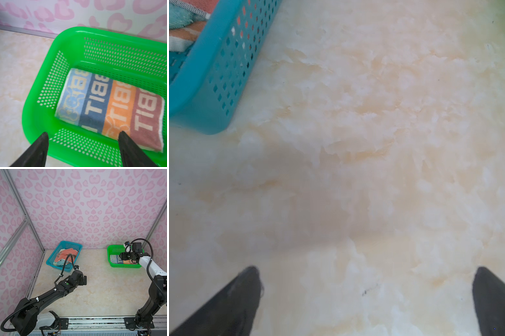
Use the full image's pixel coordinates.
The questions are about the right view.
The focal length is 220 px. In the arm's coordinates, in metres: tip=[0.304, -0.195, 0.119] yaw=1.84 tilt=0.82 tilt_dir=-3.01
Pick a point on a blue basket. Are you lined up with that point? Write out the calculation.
Blue basket: at (172, 110)
Spot straight below the gripper: (344, 259)
Error right in the picture ≈ -0.100 m
Error up in the picture ≈ 0.076 m
Picture right, in the arm's axes = (cos(yaw), sin(yaw)) = (cos(1.84), sin(1.84)) = (-0.266, 0.964)
Picture up, in the arm's axes = (-sin(yaw), cos(yaw)) = (-0.964, -0.266)
Move = error right * picture right + error up * picture up = -0.100 * (-0.266, 0.964) + 0.076 * (-0.964, -0.266) = (-0.047, -0.117) m
Target = tip + move = (0.304, -0.195) + (-0.047, -0.117) = (0.257, -0.312) m
Length of the move = sqrt((-0.047)^2 + (-0.117)^2) = 0.126 m
Lined up (within 0.02 m)? 0.126 >= 0.02, so no
